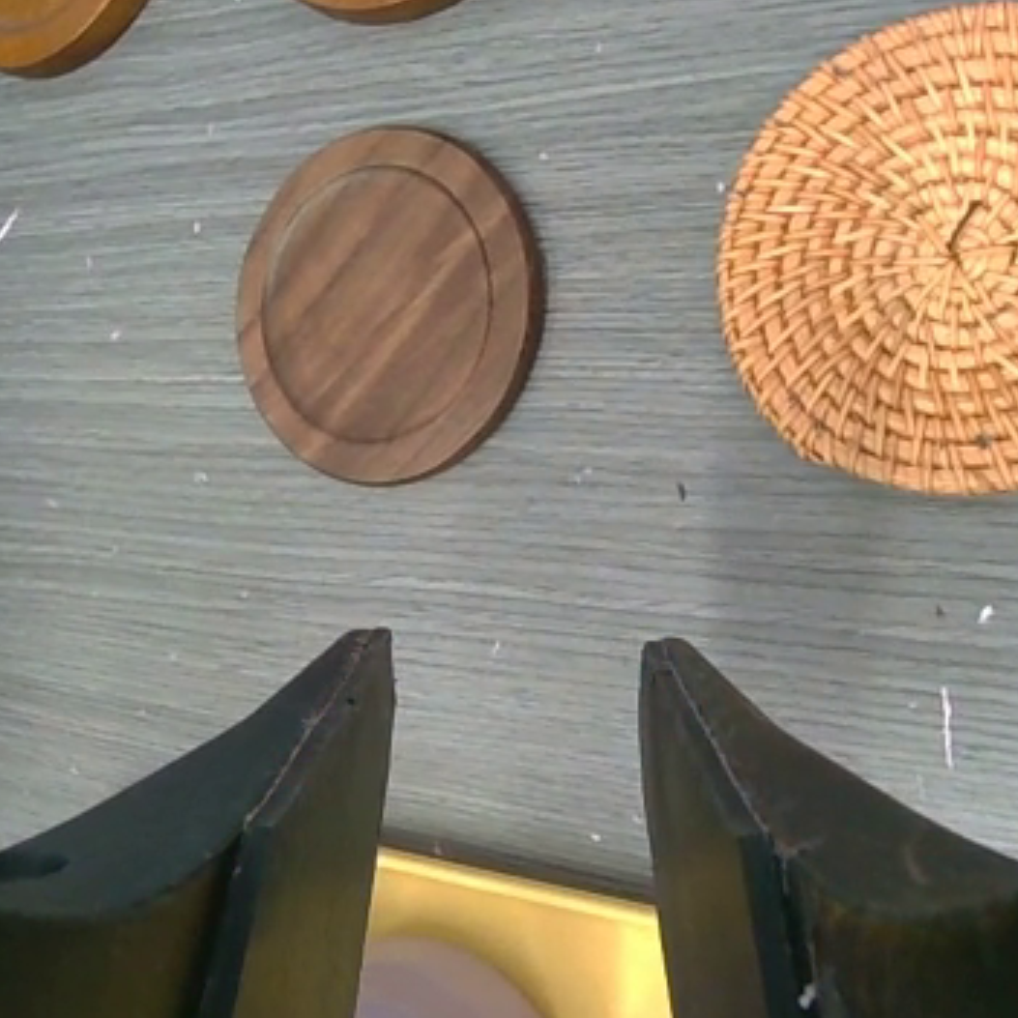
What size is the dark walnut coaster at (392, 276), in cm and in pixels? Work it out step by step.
Physical size ≈ 8.8 cm
Edges: (391, 129), (391, 482)
Size in the image = 482 - 129 = 353 px
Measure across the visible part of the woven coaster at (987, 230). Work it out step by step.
Physical size ≈ 9.5 cm
Edges: (981, 7), (981, 491)
Size in the image = 491 - 7 = 484 px
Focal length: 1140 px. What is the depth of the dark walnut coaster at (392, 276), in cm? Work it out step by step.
Distance from the camera = focal length · physical size / size in the image = 1140 · 8.8 / 353 = 28.4 cm
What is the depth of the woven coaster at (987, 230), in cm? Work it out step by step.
Distance from the camera = focal length · physical size / size in the image = 1140 · 9.5 / 484 = 22.4 cm
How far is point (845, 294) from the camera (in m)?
0.24
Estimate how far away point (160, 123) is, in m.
0.33
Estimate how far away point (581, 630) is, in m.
0.27
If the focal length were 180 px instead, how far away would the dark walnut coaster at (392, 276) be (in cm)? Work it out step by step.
Distance from the camera = focal length · physical size / size in the image = 180 · 8.8 / 353 = 4.5 cm
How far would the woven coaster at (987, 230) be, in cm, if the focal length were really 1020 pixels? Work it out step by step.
Distance from the camera = focal length · physical size / size in the image = 1020 · 9.5 / 484 = 20.0 cm
